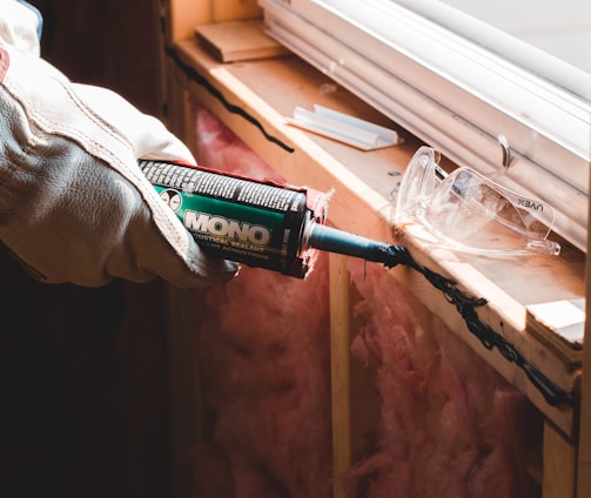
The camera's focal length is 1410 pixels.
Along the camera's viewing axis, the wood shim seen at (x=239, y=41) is 132.2 cm out.
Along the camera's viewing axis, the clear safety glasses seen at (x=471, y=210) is 94.0 cm out.
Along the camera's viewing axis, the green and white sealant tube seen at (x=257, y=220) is 93.4 cm out.
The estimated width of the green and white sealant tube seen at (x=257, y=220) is 5.6 cm.
